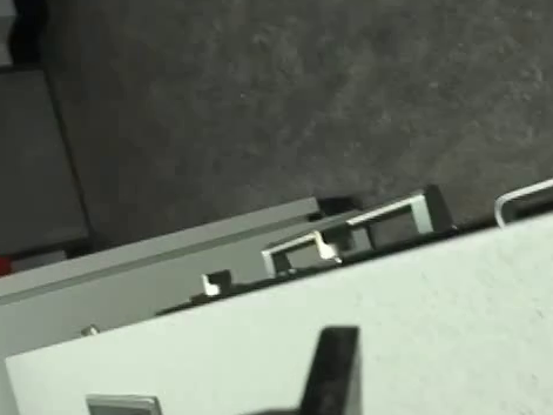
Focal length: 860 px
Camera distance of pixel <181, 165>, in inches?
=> 137.5 in
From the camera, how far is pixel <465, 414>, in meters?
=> 0.355 m
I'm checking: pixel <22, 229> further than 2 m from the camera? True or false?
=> true
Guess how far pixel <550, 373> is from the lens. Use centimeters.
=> 29.9 cm
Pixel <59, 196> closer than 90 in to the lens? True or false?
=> false
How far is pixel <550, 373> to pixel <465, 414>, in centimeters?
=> 6.5 cm
